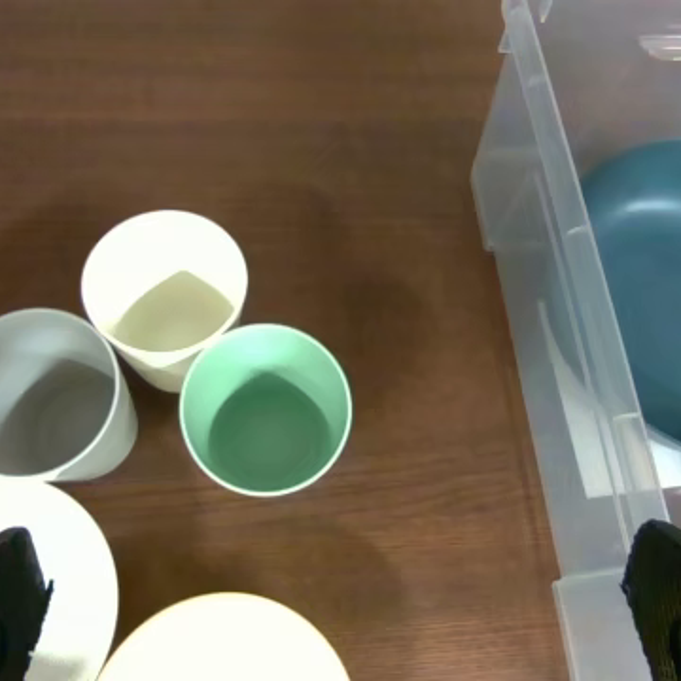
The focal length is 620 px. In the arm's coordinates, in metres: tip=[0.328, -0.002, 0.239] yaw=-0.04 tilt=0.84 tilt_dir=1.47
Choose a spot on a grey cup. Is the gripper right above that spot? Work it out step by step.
Grey cup: pixel (40, 422)
Going straight down, the gripper lands at: (305, 580)
Gap right in the picture ≈ -0.147 m
Gap up in the picture ≈ 0.078 m
Picture right, in the arm's axes = (cos(yaw), sin(yaw)) = (cos(-0.04), sin(-0.04)) = (0.999, -0.040)
Picture up, in the arm's axes = (-sin(yaw), cos(yaw)) = (0.040, 0.999)
Move = gap right × picture right + gap up × picture up = -0.147 × (0.999, -0.040) + 0.078 × (0.040, 0.999) = (-0.144, 0.084) m
New position = tip + move = (0.328, -0.002) + (-0.144, 0.084) = (0.184, 0.082) m
Length of the move = √((-0.144)² + 0.084²) = 0.167 m
Lined up (within 0.02 m)? 0.167 ≥ 0.02, so no
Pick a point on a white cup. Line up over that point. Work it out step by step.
White cup: pixel (165, 271)
Going straight down, the gripper lands at: (305, 580)
Gap right in the picture ≈ -0.082 m
Gap up in the picture ≈ 0.157 m
Picture right, in the arm's axes = (cos(yaw), sin(yaw)) = (cos(-0.04), sin(-0.04)) = (0.999, -0.040)
Picture up, in the arm's axes = (-sin(yaw), cos(yaw)) = (0.040, 0.999)
Move = gap right × picture right + gap up × picture up = -0.082 × (0.999, -0.040) + 0.157 × (0.040, 0.999) = (-0.076, 0.160) m
New position = tip + move = (0.328, -0.002) + (-0.076, 0.160) = (0.252, 0.158) m
Length of the move = √((-0.076)² + 0.160²) = 0.177 m
Already lined up (within 0.02 m)? 0.177 ≥ 0.02, so no
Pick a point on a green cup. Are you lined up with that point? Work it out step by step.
Green cup: pixel (267, 403)
Going straight down, the gripper lands at: (305, 580)
Gap right in the picture ≈ -0.025 m
Gap up in the picture ≈ 0.094 m
Picture right, in the arm's axes = (cos(yaw), sin(yaw)) = (cos(-0.04), sin(-0.04)) = (0.999, -0.040)
Picture up, in the arm's axes = (-sin(yaw), cos(yaw)) = (0.040, 0.999)
Move = gap right × picture right + gap up × picture up = -0.025 × (0.999, -0.040) + 0.094 × (0.040, 0.999) = (-0.021, 0.095) m
New position = tip + move = (0.328, -0.002) + (-0.021, 0.095) = (0.307, 0.093) m
Length of the move = √((-0.021)² + 0.095²) = 0.097 m
Lined up (within 0.02 m)? 0.097 ≥ 0.02, so no
